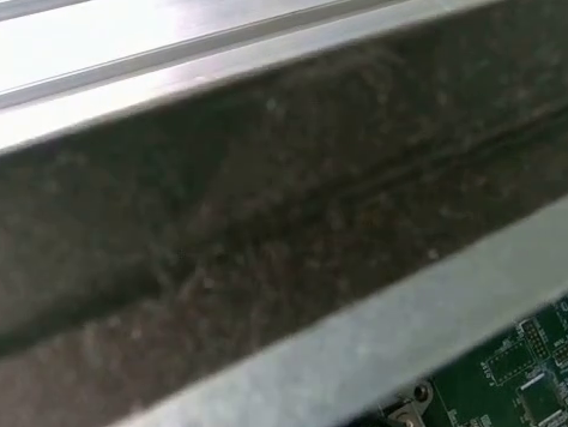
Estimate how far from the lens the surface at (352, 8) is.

Approximately 23.1 cm

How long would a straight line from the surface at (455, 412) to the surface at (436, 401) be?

Approximately 0.9 cm

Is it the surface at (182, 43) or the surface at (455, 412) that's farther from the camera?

The surface at (182, 43)

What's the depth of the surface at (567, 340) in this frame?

Approximately 19.3 cm

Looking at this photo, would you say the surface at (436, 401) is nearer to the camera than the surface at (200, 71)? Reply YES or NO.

YES

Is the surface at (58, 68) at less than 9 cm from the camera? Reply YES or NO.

NO

